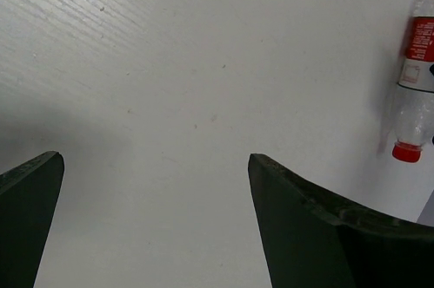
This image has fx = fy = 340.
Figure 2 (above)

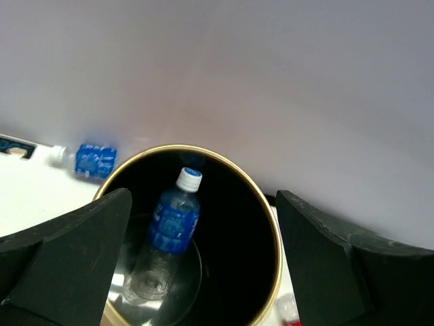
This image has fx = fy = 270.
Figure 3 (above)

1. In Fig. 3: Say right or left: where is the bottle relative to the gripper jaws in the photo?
left
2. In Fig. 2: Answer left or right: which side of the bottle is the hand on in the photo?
left
